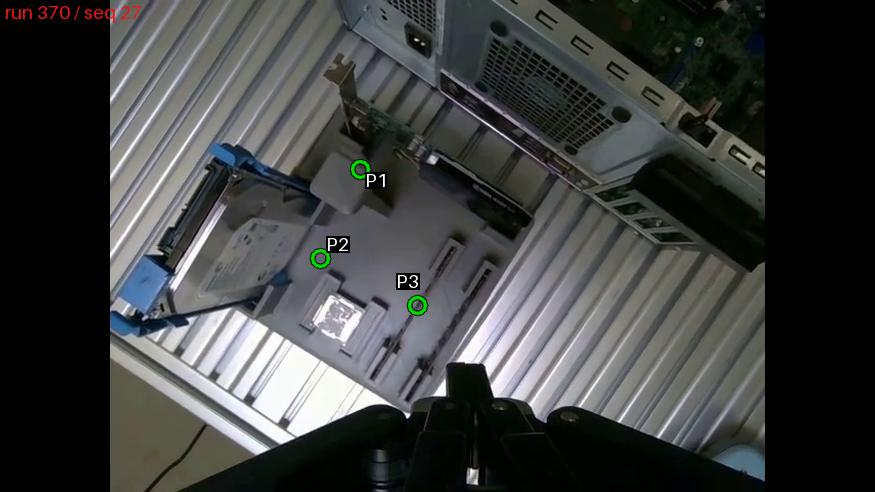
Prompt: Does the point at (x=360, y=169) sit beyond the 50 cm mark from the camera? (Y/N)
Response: N

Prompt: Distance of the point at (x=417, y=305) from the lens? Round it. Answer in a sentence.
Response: The camera depth at the point at (x=417, y=305) is 37 cm.

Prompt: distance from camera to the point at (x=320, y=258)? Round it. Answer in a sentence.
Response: In this image, the depth of the point at (x=320, y=258) is roughly 37 cm.

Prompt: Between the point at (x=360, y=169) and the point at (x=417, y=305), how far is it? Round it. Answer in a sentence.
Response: A string stretched from the point at (x=417, y=305) to the point at (x=360, y=169) would measure 17 cm.

